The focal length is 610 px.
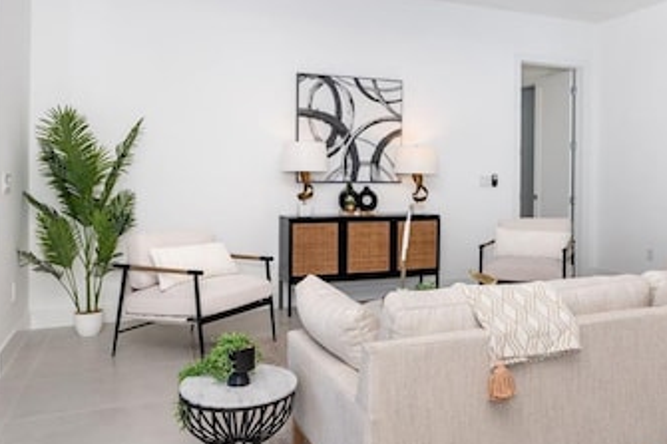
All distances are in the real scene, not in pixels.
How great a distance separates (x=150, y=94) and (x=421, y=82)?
8.08ft

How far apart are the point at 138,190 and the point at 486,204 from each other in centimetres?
331

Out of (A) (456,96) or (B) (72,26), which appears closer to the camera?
(B) (72,26)

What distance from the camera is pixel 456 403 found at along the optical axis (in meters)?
1.88

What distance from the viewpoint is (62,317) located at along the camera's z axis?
513 cm

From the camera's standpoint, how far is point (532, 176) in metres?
7.79

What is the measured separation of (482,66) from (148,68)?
3.18m

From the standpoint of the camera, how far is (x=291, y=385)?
2.31 m

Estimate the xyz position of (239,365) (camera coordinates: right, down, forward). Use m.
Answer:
(-0.32, 0.51, 2.31)

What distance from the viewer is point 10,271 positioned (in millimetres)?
4464

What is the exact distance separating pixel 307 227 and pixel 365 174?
88 centimetres

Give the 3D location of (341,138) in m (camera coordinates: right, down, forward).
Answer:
(0.09, -0.78, 5.69)

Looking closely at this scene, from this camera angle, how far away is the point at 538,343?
6.39 feet

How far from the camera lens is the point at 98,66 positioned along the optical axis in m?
5.11

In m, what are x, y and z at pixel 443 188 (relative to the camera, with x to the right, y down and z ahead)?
(1.11, -0.34, 6.05)

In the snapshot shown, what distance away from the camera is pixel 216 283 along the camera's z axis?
439 centimetres

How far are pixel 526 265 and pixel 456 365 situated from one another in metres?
3.42

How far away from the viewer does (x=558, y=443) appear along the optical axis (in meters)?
2.03

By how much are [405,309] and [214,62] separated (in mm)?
3974

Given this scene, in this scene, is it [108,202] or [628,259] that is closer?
[108,202]

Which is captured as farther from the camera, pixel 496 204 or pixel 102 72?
pixel 496 204
